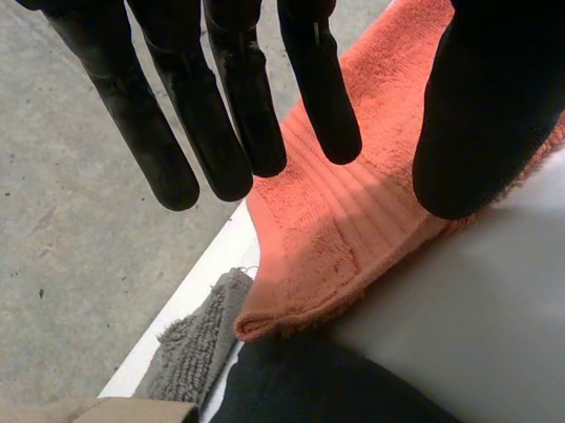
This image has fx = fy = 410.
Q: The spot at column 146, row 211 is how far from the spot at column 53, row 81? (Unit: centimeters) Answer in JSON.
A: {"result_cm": 16.2}
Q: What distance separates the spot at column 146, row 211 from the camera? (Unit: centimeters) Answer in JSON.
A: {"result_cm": 44.7}
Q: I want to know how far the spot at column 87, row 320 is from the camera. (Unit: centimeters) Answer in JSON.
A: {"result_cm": 40.1}
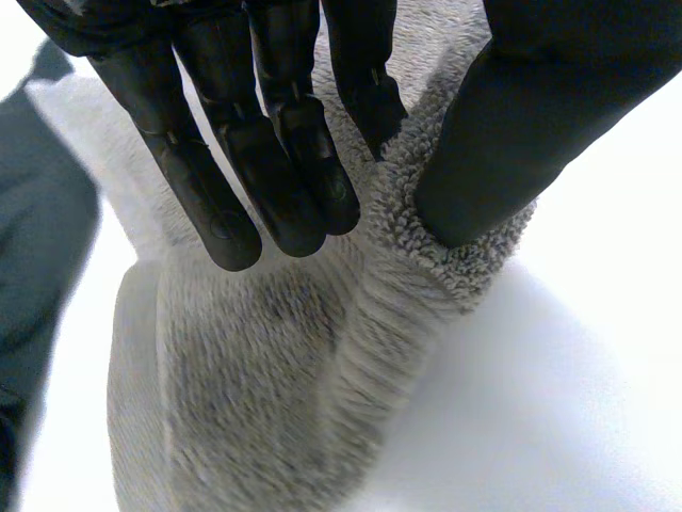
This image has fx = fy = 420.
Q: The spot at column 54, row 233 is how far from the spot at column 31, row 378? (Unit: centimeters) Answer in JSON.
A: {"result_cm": 8.2}
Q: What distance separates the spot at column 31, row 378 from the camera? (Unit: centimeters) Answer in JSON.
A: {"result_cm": 21.1}
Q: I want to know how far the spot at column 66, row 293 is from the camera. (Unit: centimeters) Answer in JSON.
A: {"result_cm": 23.0}
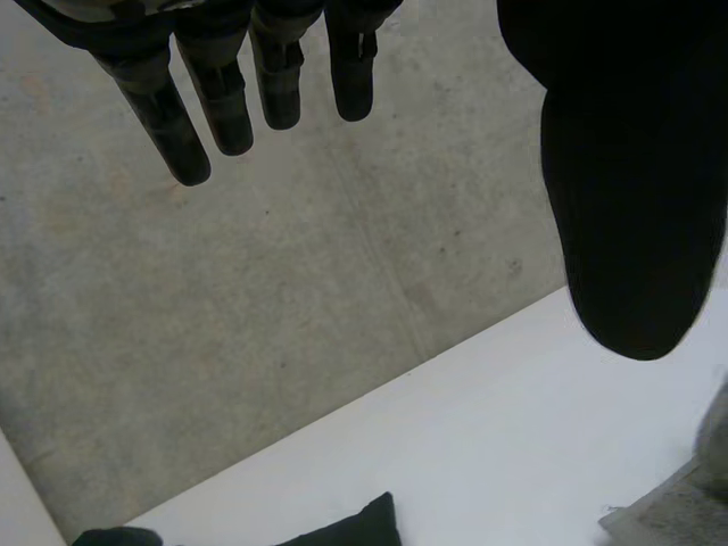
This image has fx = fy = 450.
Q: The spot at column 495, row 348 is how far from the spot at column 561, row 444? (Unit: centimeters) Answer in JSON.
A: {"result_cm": 27.8}
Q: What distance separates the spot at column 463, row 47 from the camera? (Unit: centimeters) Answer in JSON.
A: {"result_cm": 74.5}
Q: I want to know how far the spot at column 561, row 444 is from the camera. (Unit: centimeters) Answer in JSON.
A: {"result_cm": 37.4}
